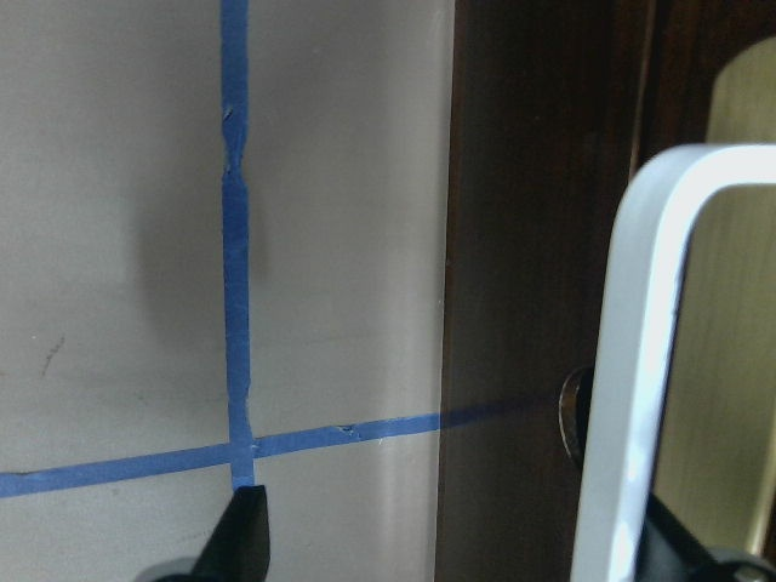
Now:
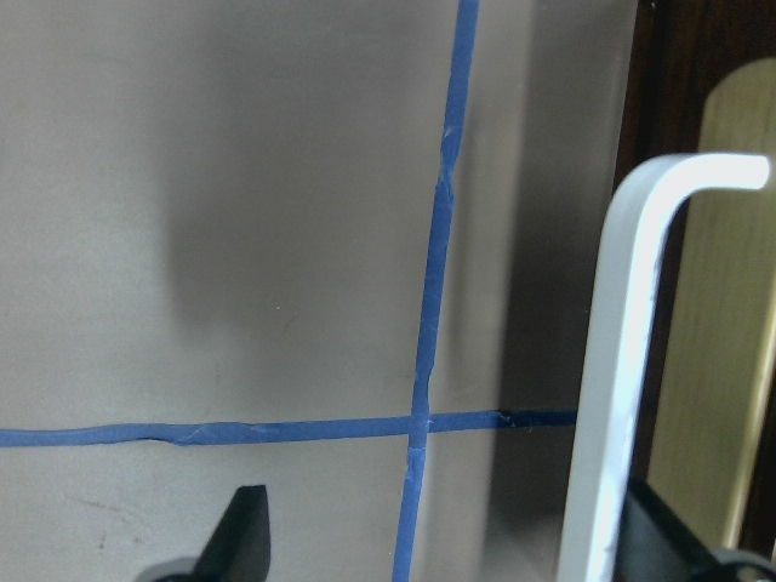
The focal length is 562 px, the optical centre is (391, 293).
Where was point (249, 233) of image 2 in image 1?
out of view
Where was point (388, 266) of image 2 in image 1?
[174, 276]
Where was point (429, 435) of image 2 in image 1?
[256, 461]
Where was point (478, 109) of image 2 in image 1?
[265, 81]
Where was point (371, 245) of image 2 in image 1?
[147, 254]
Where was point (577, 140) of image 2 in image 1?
[399, 110]
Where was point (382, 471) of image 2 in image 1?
[203, 506]
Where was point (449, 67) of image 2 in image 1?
[218, 30]
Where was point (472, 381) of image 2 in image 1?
[301, 396]
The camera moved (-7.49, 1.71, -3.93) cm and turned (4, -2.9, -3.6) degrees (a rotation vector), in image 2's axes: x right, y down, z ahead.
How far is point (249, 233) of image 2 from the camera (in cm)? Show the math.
Match in image 1: out of view, so can't triangulate
Depth: about 24.9 cm
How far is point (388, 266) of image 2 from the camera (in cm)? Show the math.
Match in image 1: (174, 276)
Lens distortion: small
Without the rotation = (174, 276) rotated by (-4, 2.9, 3.6) degrees = (206, 303)
Parallax in x = 206 - 388 = -182 px
Pixels from centre = 206 - 391 = -185 px
Depth = (focal length * move right - pixels from centre * move ahead) / parallax = (562 * (-7.49) - (-185) * (-3.93)) / (-182) = (-4209.38 - 727.05) / (-182) = -4936.43 / (-182) = 27.1 cm
